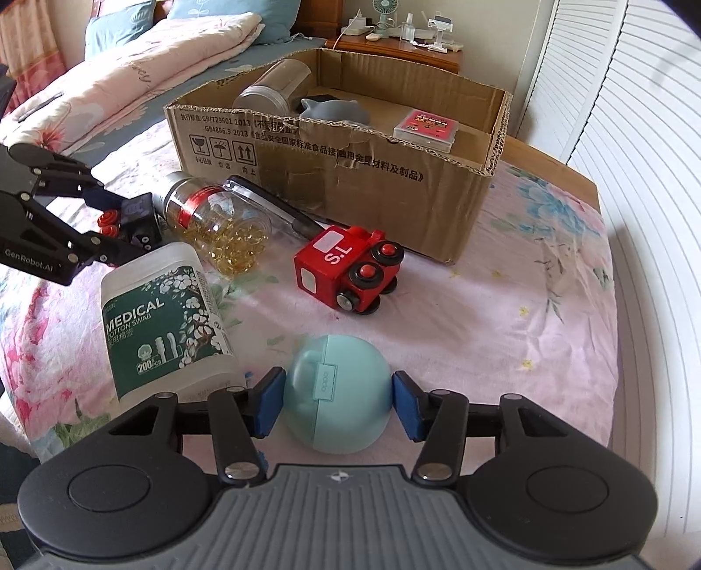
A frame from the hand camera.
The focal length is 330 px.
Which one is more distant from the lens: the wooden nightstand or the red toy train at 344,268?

wooden nightstand

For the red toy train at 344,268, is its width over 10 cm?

No.

